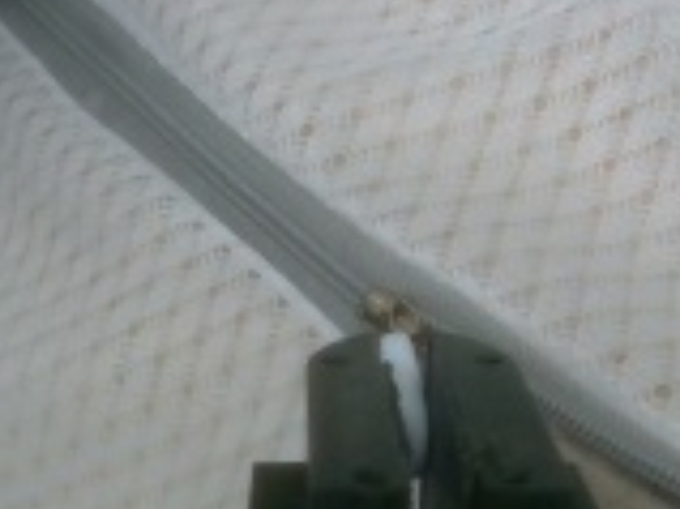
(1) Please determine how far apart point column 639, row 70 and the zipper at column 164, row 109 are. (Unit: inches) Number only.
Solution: 3.4
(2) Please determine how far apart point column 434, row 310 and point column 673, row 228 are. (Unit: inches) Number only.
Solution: 1.5
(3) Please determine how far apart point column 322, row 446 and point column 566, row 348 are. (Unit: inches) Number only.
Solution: 2.7
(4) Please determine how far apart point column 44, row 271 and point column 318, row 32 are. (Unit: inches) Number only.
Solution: 2.7
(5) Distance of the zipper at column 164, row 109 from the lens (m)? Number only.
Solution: 0.182
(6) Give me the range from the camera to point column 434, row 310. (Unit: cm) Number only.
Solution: 15.2
